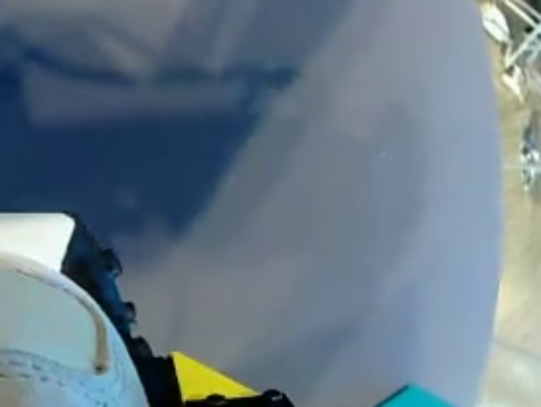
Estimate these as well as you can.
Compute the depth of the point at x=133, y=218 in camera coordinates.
0.271 metres
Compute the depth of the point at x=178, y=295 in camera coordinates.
0.296 metres
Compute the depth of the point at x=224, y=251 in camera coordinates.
0.312 metres
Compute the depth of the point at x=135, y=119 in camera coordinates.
0.264 metres
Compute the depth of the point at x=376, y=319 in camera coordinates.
0.420 metres
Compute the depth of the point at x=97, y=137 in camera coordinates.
0.252 metres
